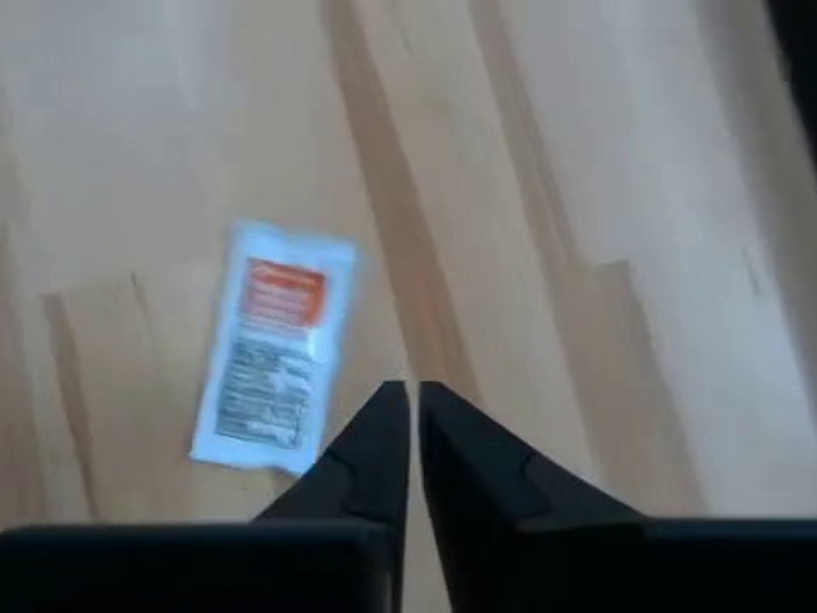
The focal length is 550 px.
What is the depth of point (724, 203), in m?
0.169
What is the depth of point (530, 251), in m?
0.161
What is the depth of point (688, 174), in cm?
16.8
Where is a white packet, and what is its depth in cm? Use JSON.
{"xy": [274, 360], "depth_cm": 15.0}
